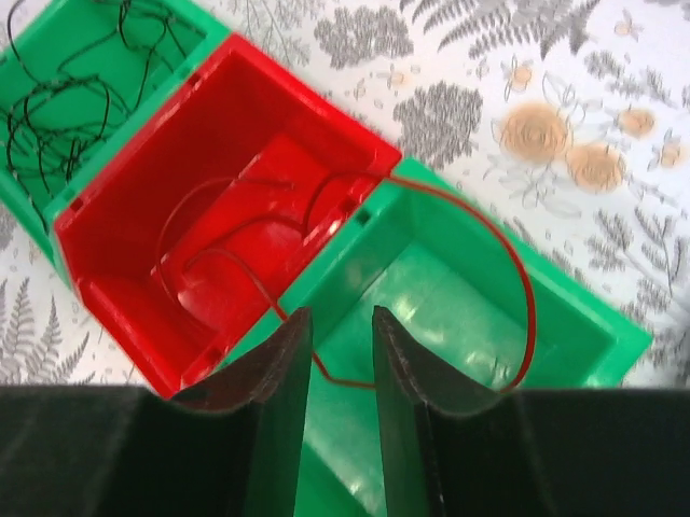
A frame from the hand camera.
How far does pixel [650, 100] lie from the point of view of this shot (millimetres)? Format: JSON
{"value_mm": 251}

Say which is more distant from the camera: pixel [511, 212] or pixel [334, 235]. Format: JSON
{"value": "pixel [511, 212]"}

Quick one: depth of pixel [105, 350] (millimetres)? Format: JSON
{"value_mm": 284}

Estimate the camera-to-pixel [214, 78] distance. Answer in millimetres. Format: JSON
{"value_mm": 223}

